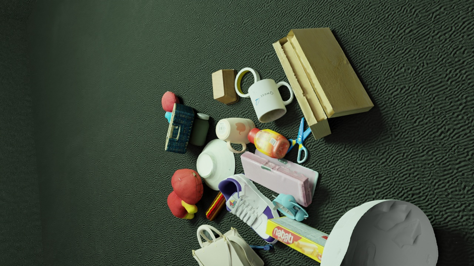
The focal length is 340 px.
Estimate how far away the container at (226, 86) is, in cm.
111.7
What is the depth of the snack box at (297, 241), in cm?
85.7
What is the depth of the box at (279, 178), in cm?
96.3
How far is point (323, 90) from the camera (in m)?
0.776
